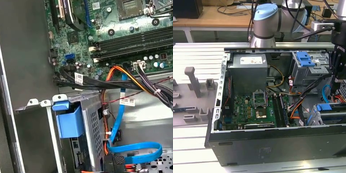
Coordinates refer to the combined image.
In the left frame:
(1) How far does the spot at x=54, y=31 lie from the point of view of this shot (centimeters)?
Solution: About 34.4 centimeters.
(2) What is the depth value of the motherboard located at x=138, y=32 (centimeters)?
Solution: Looks like 29.3 centimeters.
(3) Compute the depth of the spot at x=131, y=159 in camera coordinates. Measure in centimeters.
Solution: Close to 15.9 centimeters.
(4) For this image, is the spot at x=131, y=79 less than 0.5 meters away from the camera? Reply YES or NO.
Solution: YES
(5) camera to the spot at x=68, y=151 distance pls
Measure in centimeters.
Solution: Roughly 19.6 centimeters from the viewpoint.
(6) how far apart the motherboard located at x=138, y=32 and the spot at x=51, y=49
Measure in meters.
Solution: 0.160 meters or so.
